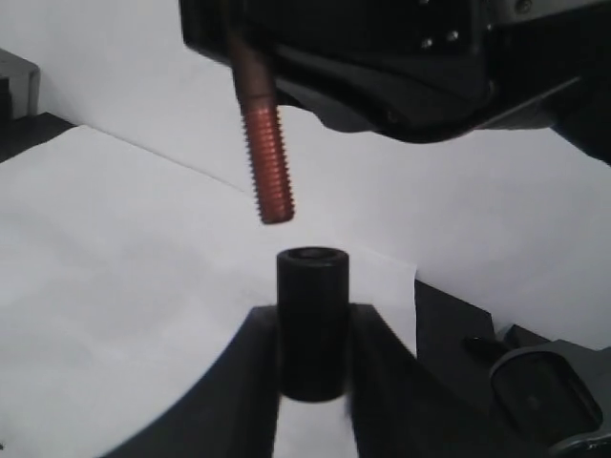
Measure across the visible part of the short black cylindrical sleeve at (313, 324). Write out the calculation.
Physical size ≈ 3.5 cm
Edge pixels: (312, 247), (315, 402)
Size in pixels = sqrt((315 - 312)^2 + (402 - 247)^2) = 155 px
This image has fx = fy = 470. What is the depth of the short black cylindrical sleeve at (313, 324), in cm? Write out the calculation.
Distance = focal length * physical size / size in pixels = 470 * 3.5 / 155 = 10.6 cm
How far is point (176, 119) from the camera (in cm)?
69.3
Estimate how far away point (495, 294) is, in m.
0.691
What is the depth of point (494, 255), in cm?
66.3
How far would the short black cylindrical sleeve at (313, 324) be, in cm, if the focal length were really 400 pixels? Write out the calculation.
Distance = focal length * physical size / size in pixels = 400 * 3.5 / 155 = 9.0 cm
